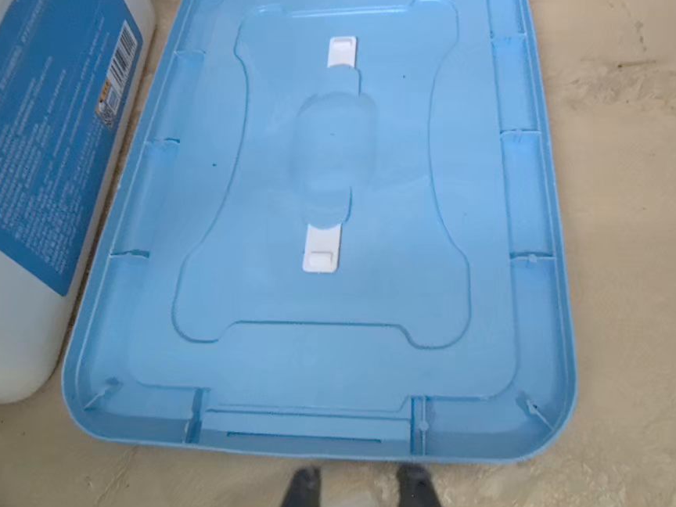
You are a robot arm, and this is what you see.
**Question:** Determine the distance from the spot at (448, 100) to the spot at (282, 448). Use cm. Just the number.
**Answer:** 20.7

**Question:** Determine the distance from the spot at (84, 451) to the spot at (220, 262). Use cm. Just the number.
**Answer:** 10.6

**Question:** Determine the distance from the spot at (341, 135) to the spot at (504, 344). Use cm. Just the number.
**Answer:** 14.8

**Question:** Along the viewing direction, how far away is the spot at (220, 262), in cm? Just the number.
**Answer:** 29.6

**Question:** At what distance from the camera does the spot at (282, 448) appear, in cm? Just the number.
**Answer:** 24.6

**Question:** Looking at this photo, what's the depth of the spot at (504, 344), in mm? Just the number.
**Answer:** 254

